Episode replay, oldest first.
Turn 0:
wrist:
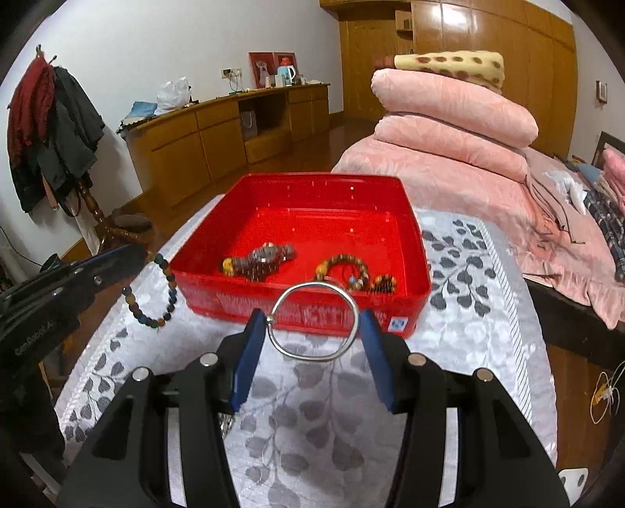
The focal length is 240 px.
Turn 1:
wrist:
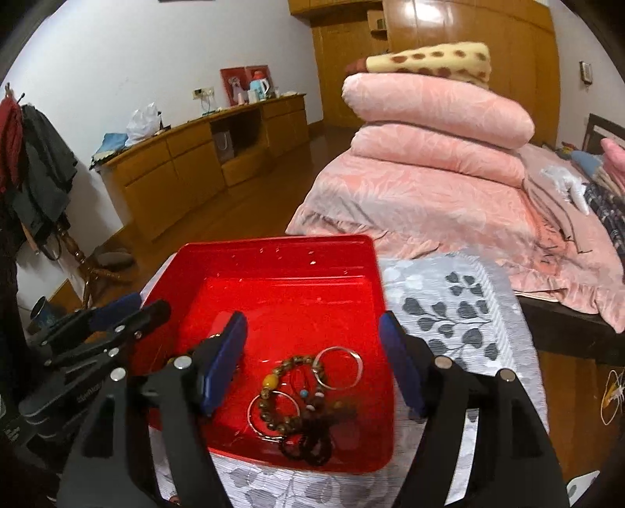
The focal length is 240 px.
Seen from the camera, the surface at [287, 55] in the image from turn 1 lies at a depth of 7.7 ft.
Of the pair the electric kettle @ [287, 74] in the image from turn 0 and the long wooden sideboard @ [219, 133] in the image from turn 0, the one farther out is the electric kettle.
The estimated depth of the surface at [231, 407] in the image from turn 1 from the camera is 0.6 ft.
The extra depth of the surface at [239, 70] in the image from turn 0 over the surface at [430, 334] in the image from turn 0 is 5.0 ft.
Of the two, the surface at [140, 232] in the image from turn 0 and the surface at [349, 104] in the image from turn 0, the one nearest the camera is the surface at [140, 232] in the image from turn 0.
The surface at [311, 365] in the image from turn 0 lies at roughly 0.7 ft from the camera.
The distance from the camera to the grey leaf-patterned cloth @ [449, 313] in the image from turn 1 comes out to 0.8 ft.
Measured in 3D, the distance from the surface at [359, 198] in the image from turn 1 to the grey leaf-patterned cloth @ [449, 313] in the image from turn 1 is 1.5 ft.
